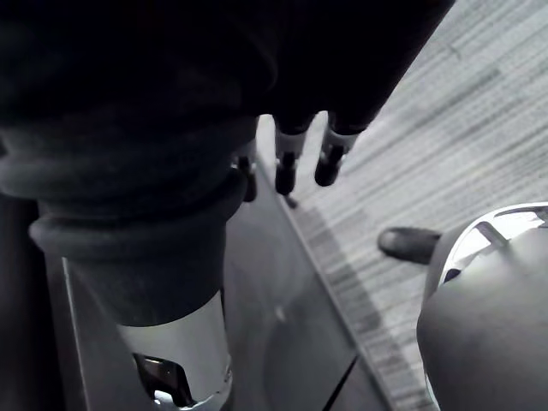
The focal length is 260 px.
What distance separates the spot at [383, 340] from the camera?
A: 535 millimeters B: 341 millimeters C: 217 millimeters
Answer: A
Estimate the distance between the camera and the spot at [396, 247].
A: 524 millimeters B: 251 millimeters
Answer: A
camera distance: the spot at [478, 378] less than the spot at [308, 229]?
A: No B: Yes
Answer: B
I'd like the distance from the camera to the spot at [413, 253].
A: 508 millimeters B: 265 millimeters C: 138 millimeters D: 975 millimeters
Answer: A
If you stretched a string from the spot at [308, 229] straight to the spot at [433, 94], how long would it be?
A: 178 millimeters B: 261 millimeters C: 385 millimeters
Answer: C
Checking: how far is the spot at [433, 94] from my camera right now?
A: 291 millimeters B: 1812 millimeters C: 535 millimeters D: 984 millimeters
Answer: C
